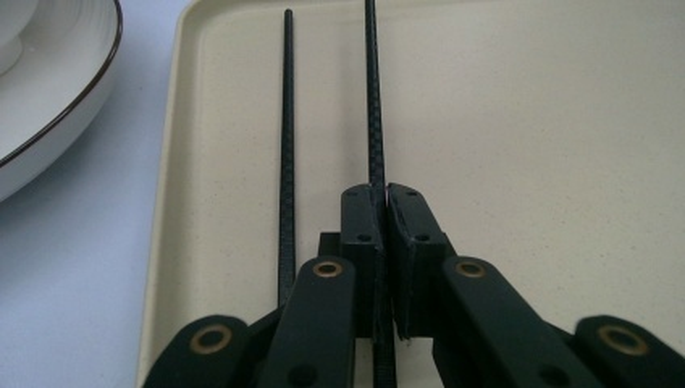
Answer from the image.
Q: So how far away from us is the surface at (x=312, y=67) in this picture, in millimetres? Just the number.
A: 168
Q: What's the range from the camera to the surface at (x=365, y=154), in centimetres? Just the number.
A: 13.8
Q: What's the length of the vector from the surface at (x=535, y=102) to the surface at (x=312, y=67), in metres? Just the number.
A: 0.104
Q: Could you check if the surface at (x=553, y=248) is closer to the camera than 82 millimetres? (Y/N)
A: N
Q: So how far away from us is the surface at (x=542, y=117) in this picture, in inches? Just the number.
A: 6.0
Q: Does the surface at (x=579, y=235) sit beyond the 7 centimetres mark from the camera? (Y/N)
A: Y
